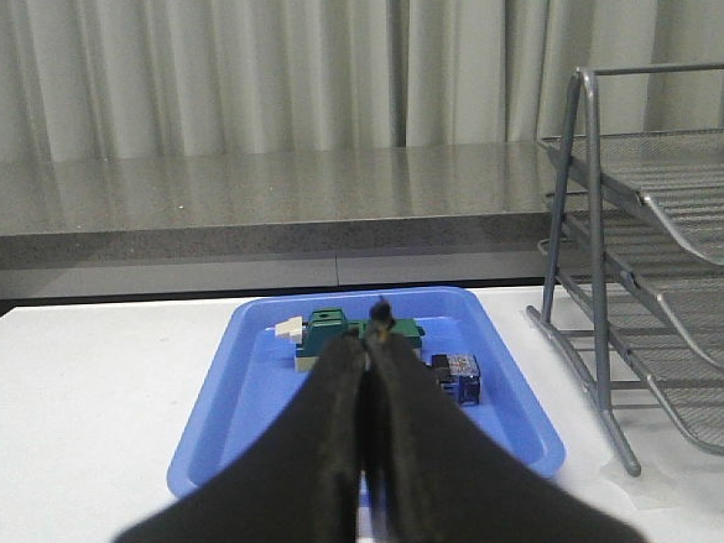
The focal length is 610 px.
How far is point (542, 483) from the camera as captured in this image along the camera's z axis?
71mm

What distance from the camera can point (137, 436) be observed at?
500 millimetres

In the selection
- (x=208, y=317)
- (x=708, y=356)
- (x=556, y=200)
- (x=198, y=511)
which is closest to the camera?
(x=198, y=511)

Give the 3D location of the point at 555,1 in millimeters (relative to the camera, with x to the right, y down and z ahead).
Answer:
(370, -517, 1142)

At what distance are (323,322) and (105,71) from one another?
948mm

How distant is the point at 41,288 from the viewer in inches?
30.49

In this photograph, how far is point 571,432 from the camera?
0.48 meters

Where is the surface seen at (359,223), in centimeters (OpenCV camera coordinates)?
(-0.3, -5.8, 73.0)

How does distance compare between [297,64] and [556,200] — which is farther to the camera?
[297,64]

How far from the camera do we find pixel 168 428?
50.7cm

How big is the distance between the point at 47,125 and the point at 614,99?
3.832 feet

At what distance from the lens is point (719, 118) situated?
3.972 ft

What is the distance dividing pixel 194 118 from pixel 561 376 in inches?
37.98

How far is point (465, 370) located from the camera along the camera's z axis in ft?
1.66

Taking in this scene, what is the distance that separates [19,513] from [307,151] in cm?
94.3

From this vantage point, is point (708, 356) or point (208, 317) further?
point (208, 317)

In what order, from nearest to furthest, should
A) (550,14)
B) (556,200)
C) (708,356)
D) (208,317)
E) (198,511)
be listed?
(198,511), (708,356), (556,200), (208,317), (550,14)

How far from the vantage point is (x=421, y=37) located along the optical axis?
3.868 ft

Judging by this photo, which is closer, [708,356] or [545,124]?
[708,356]

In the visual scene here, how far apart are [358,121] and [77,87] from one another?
0.59 m

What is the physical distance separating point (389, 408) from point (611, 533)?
3.7cm

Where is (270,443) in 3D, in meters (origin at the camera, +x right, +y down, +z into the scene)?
(-0.012, 0.023, 0.082)

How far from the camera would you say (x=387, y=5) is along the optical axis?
1.15 meters
